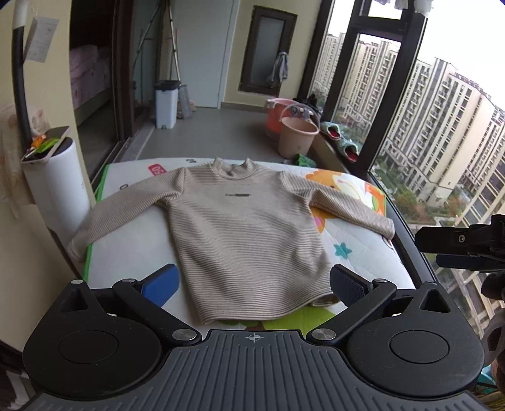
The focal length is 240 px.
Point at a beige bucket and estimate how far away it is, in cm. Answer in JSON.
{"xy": [299, 133], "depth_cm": 157.8}
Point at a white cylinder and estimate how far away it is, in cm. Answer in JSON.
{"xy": [56, 184], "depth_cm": 35.1}
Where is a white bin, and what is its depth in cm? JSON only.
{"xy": [167, 89], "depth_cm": 159.9}
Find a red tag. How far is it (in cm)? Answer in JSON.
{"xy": [155, 168], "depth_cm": 56.3}
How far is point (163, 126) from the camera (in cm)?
181.7
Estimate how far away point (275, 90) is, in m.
2.290
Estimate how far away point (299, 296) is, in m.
0.351
